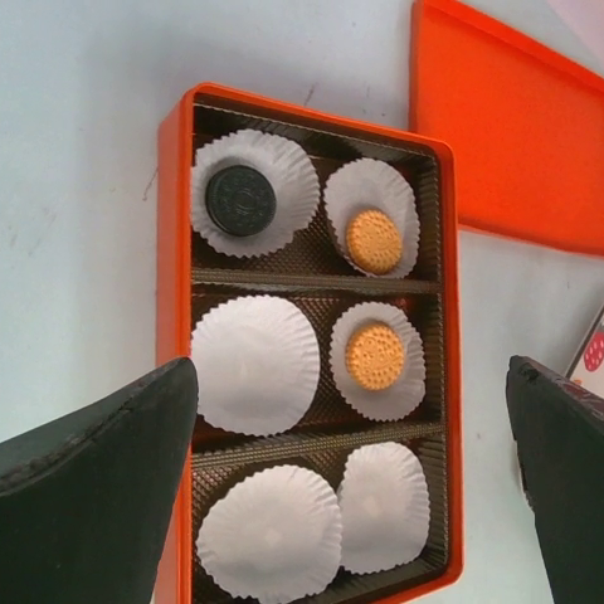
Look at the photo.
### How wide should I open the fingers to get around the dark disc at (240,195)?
0.05 meters.

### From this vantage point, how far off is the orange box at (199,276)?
0.30 meters.

